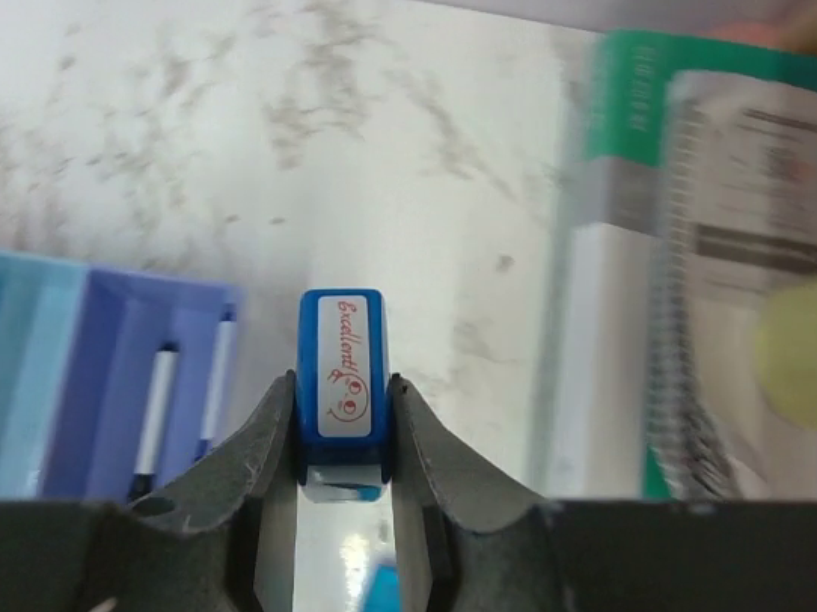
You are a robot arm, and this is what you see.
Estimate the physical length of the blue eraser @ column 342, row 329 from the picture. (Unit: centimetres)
Around 5.1 centimetres long.

